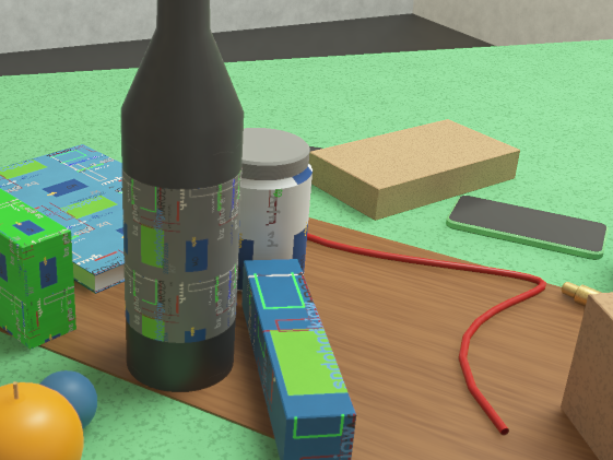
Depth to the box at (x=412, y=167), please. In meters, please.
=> Roughly 0.909 metres from the viewpoint.
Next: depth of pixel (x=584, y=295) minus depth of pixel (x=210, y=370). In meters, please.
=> by 0.132 metres
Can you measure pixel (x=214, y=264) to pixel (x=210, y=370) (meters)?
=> My estimate is 0.082 metres.
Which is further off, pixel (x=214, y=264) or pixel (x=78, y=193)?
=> It's pixel (x=78, y=193).
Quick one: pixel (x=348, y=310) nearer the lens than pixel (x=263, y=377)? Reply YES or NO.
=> NO.
